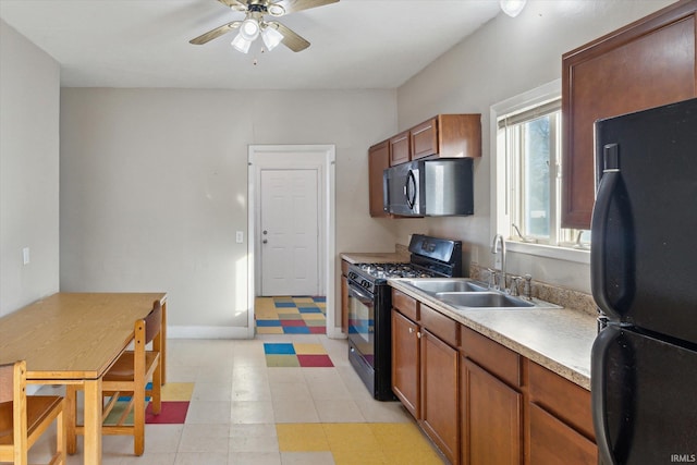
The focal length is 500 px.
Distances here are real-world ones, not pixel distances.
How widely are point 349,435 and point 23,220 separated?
2654mm

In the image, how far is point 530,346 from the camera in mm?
1692

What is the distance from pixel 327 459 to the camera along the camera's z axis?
2.69m

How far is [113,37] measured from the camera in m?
3.64

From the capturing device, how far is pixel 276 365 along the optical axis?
435cm

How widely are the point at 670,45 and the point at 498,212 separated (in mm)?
1674

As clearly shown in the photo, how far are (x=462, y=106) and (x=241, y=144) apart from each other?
8.12 feet

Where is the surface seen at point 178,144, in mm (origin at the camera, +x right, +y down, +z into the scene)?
(-1740, -901, 5121)

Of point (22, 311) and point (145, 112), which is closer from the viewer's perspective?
point (22, 311)

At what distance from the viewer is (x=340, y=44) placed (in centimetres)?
380

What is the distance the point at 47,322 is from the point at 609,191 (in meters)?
2.91

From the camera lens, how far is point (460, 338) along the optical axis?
2.32 metres

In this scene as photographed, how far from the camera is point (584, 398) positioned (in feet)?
4.65

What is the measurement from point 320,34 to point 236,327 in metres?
3.06

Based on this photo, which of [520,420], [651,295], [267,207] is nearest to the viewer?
[651,295]

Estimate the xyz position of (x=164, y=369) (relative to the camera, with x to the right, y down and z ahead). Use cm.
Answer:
(-137, 102, 374)

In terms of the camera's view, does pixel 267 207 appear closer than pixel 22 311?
No

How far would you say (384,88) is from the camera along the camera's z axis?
522cm

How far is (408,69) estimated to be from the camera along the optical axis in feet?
14.7

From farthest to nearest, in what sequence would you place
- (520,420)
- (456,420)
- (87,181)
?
(87,181)
(456,420)
(520,420)

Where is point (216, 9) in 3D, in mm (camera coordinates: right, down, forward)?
(-827, -1395, 3135)

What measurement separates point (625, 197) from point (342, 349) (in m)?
4.09

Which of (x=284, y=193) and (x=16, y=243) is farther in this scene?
(x=284, y=193)
